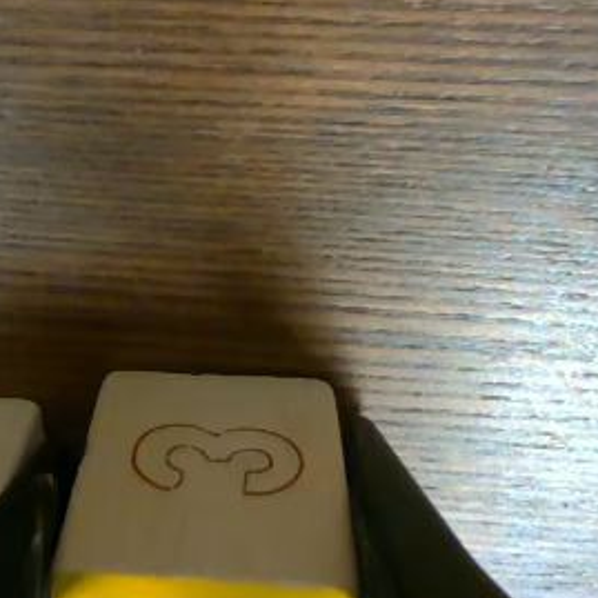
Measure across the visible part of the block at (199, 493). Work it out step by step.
True span ≈ 2.9 cm
Opposite edges: (74, 493), (345, 493)
Apparent span = 345 - 74 = 271 px
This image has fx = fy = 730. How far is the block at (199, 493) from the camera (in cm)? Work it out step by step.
Distance = focal length × true span / apparent span = 730 × 2.9 / 271 = 7.8 cm
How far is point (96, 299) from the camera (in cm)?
9.0
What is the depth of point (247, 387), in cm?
8.9
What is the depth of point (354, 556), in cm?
7.1
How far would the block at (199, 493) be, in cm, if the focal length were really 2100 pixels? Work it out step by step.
Distance = focal length × true span / apparent span = 2100 × 2.9 / 271 = 22.5 cm
